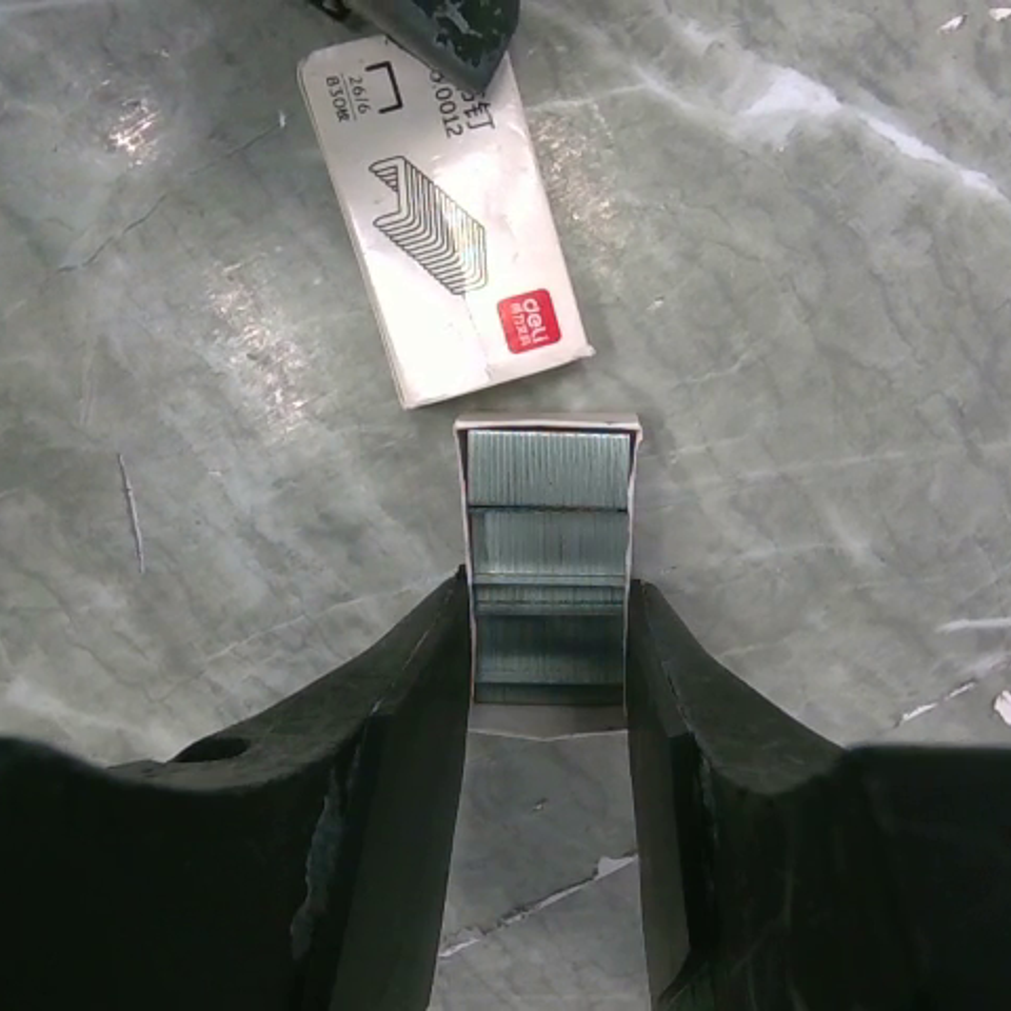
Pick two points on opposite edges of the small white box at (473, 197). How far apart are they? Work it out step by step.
True size ≈ 3.0 cm
Edges: (352, 233), (540, 179)
Apparent size = sqrt((540 - 352)^2 + (233 - 179)^2) = 196 px
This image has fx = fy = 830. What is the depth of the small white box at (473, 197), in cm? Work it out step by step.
Distance from the camera = focal length * true size / apparent size = 830 * 3.0 / 196 = 12.7 cm
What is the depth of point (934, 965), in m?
0.029
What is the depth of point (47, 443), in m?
0.144
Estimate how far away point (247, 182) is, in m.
0.138
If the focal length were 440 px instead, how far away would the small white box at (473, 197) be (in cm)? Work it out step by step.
Distance from the camera = focal length * true size / apparent size = 440 * 3.0 / 196 = 6.7 cm
